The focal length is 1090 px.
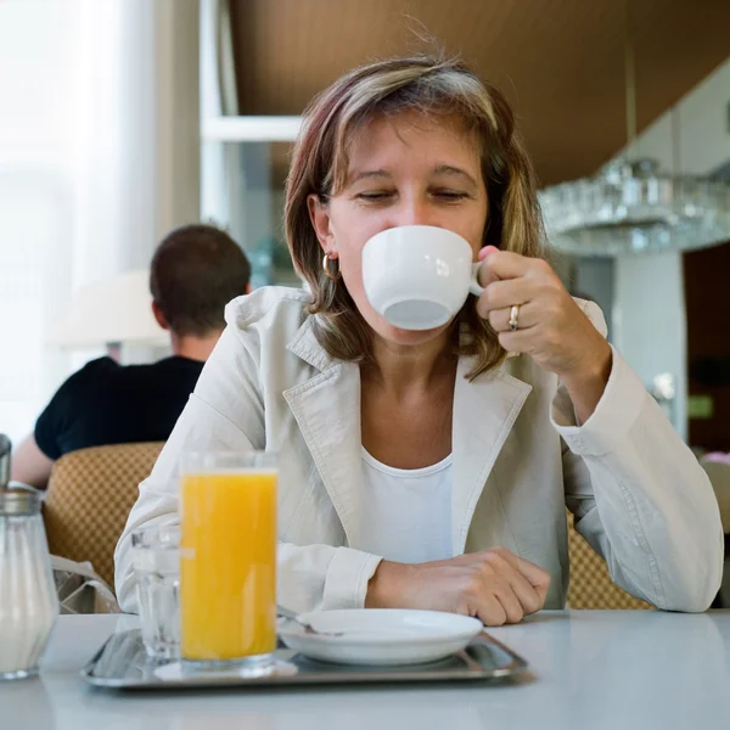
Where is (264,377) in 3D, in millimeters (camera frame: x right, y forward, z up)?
(-121, 1307, -15)

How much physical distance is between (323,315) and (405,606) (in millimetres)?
481

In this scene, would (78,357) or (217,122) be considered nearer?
(78,357)

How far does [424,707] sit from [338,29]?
260 inches

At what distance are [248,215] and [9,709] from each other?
597cm

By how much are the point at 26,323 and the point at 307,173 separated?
3048 millimetres

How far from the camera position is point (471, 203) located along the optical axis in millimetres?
1223

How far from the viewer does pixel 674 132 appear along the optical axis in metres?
8.14

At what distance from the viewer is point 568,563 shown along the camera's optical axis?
131 cm

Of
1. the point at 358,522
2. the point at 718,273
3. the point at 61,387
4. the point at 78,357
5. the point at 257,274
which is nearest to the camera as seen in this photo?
the point at 358,522

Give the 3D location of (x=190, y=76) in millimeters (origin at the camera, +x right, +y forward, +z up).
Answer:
(-792, 4922, 1310)

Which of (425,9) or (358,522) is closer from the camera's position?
(358,522)

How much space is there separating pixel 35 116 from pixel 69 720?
410cm

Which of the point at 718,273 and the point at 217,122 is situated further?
the point at 718,273

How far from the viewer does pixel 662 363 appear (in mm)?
8781

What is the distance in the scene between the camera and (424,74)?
4.21 feet

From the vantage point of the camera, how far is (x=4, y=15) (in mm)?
4230

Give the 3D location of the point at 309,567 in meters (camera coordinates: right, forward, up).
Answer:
(-0.05, 1.06, -0.20)

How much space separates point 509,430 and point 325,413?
0.22m

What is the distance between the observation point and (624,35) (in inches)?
258

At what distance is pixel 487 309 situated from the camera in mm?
939

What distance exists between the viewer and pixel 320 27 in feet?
22.2

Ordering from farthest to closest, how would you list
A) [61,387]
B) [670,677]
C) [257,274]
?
1. [257,274]
2. [61,387]
3. [670,677]
